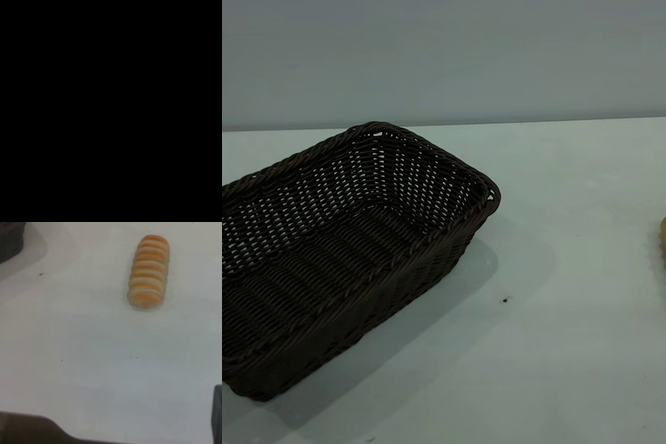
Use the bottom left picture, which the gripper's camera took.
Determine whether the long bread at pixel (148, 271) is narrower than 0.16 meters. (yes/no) Yes
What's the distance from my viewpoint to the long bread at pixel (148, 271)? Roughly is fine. Estimated at 0.47 meters.
